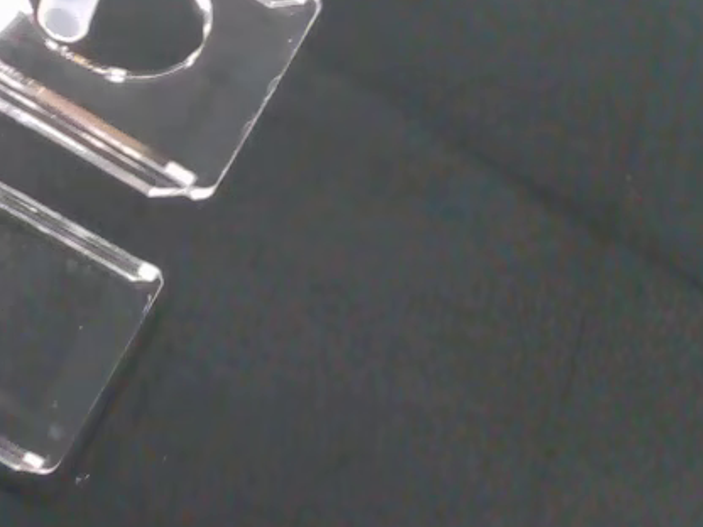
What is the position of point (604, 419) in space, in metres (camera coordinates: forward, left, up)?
(0.492, -0.117, -0.073)

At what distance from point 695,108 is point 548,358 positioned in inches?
8.72

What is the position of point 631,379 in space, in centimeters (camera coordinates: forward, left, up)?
(51.0, -13.5, -5.6)

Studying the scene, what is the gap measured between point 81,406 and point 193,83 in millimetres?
188

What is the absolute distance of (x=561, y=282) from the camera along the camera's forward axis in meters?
0.520

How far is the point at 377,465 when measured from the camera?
430 millimetres

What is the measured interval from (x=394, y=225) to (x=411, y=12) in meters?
0.141

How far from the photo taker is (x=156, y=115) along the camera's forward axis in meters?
0.233

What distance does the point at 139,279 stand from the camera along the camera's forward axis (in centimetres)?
42.2

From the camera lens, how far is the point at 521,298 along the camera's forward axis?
505mm

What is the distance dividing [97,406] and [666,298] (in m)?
0.304

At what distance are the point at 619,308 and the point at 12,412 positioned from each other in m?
0.302

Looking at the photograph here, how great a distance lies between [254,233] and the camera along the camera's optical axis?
0.457 meters

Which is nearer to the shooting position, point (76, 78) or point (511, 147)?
point (76, 78)

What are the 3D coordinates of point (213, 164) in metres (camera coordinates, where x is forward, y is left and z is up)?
(0.232, 0.031, 0.022)

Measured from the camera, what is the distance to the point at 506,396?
474 mm

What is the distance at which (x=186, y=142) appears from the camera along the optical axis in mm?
232

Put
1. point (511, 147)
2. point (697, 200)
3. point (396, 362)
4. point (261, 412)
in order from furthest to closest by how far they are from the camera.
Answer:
point (697, 200), point (511, 147), point (396, 362), point (261, 412)

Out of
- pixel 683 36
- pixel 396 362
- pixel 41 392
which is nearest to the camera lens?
pixel 41 392

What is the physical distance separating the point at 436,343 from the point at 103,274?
15.3cm

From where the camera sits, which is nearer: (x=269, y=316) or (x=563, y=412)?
(x=269, y=316)

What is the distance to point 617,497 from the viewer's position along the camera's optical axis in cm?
47.4

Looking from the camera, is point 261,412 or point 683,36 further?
point 683,36
